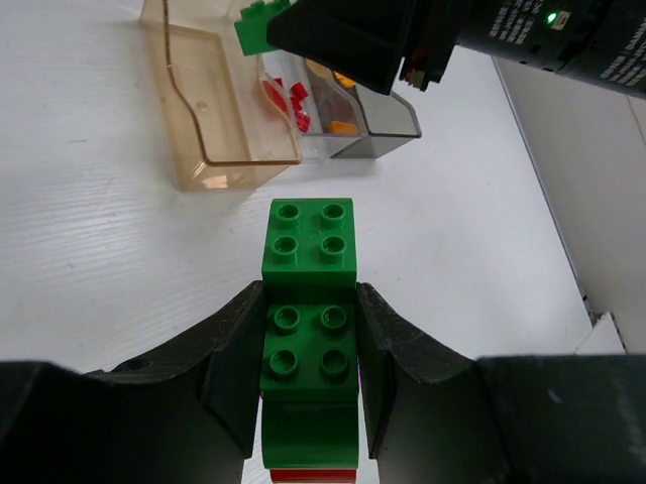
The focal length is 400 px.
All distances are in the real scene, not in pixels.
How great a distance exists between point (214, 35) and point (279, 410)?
35.1 cm

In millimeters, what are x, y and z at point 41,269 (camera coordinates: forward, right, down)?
(243, -177, 14)

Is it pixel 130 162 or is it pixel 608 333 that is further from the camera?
pixel 608 333

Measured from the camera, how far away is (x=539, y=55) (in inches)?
7.52

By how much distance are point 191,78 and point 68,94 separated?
9.8 cm

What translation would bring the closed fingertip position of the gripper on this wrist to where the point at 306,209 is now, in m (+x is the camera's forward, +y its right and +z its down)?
(0.000, -0.002, -0.031)

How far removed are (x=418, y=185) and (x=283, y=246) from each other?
38.7cm

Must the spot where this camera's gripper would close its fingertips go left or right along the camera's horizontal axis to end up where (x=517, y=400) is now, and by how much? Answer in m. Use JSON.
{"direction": "right", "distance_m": 0.021}

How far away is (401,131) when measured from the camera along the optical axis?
42.1 cm

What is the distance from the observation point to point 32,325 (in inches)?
9.22

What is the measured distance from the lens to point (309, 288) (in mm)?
135

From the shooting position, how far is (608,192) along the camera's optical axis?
0.701 metres

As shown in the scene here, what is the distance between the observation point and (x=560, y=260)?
2.274 ft

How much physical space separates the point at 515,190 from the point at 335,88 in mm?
413

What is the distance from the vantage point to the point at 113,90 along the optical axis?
29.5 centimetres

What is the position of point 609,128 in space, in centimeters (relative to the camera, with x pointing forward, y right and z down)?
(67.5, 49.0, -20.6)

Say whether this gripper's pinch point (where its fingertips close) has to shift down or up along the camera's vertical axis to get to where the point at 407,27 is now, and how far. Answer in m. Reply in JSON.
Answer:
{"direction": "up", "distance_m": 0.119}

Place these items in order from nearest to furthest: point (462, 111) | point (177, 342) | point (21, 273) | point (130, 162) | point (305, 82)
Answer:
1. point (177, 342)
2. point (21, 273)
3. point (130, 162)
4. point (305, 82)
5. point (462, 111)

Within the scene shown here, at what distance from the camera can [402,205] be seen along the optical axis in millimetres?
466

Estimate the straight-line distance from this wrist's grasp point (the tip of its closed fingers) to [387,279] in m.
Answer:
0.282

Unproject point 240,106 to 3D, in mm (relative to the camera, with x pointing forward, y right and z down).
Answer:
(361, -78, -130)

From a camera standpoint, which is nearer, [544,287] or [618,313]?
[544,287]

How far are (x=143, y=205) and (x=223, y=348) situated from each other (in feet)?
0.785

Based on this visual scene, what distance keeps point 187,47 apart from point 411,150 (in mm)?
285

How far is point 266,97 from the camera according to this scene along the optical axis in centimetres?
32.7

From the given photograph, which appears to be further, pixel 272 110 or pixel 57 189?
pixel 272 110

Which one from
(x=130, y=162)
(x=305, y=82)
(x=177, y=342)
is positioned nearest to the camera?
(x=177, y=342)
